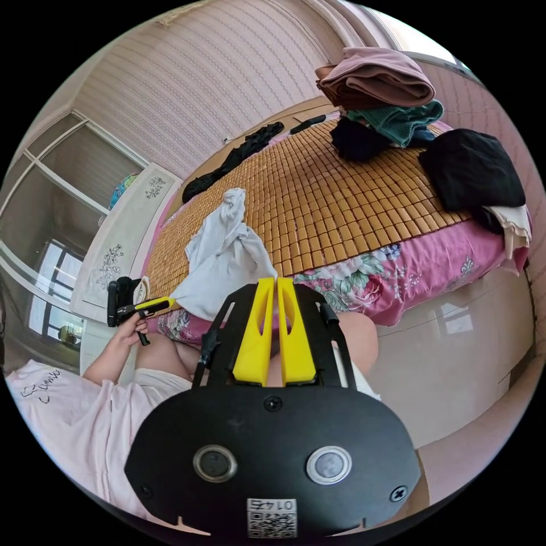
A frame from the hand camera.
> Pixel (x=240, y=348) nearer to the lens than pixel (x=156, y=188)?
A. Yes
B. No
A.
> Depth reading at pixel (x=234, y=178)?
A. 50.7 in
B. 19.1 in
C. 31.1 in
C.
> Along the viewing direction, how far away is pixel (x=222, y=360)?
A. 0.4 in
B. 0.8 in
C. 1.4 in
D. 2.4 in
D.
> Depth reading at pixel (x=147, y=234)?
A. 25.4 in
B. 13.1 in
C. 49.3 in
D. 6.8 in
C.
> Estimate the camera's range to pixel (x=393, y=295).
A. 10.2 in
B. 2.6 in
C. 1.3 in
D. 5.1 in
A.
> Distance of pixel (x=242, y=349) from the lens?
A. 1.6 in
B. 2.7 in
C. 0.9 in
B.
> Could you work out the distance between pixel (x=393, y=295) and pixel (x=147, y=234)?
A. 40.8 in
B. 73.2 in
B.
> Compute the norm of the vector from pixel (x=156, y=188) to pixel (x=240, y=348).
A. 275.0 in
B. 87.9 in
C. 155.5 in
B.
